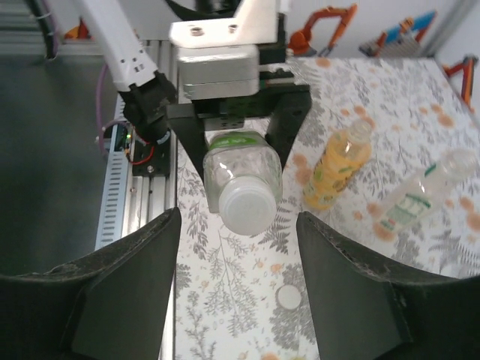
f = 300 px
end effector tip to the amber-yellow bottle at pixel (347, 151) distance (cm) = 30.3
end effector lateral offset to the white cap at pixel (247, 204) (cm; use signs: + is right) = 0.5
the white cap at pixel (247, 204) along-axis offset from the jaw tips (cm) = 1.3
